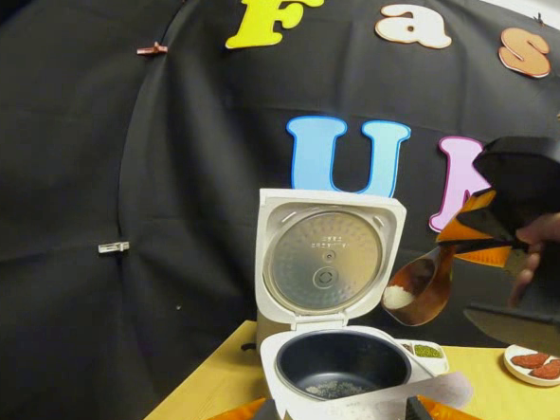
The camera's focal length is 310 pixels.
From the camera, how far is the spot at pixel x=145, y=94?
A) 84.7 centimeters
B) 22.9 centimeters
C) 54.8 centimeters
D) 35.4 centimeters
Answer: A)
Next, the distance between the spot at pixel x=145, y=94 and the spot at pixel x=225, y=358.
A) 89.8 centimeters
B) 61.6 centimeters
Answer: A)
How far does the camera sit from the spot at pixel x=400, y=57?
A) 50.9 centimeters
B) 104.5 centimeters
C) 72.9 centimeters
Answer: C)
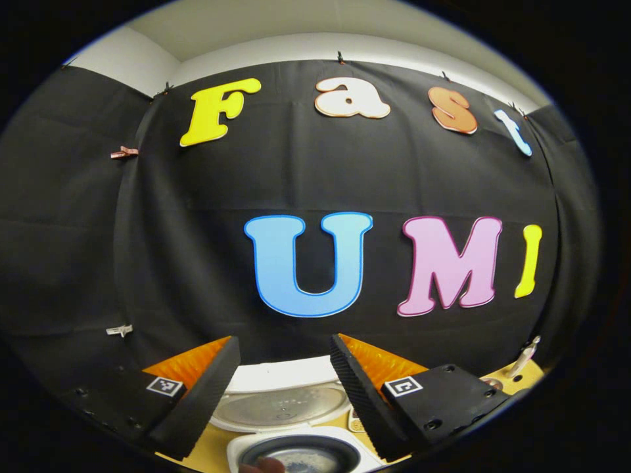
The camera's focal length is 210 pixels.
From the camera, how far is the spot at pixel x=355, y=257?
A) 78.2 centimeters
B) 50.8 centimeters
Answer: B)
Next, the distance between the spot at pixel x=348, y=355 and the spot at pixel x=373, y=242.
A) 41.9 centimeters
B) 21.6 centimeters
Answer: A)
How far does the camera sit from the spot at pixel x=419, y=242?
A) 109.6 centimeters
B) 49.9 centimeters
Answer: B)
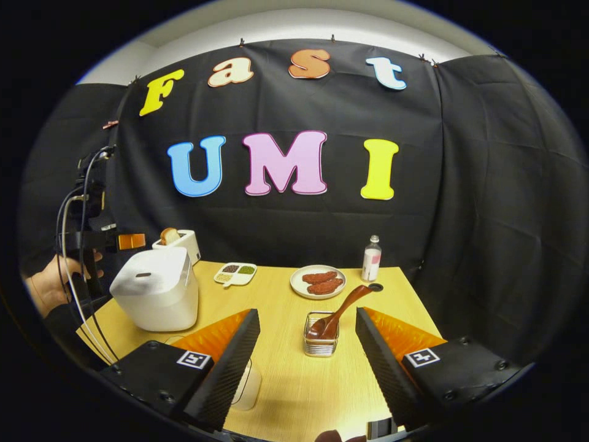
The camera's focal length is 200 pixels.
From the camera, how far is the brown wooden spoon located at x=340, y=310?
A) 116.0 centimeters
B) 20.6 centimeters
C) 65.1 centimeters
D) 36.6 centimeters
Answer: D)
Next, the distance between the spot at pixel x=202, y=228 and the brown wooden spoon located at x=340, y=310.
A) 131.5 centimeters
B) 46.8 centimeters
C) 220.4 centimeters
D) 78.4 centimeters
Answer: D)
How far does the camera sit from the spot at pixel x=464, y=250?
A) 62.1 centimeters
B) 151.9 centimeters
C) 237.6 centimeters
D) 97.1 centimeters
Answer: A)
